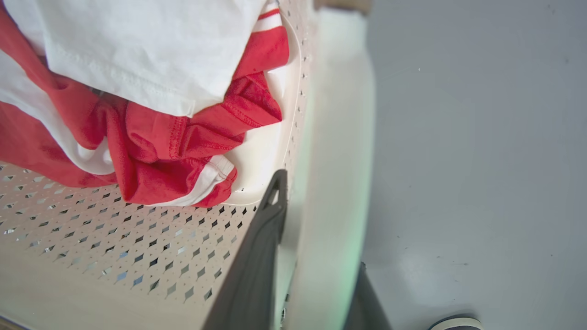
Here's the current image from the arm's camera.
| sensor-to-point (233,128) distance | 7.0 in |
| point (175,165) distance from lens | 7.0 in |
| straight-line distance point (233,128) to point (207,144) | 0.9 in |
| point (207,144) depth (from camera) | 6.8 in |
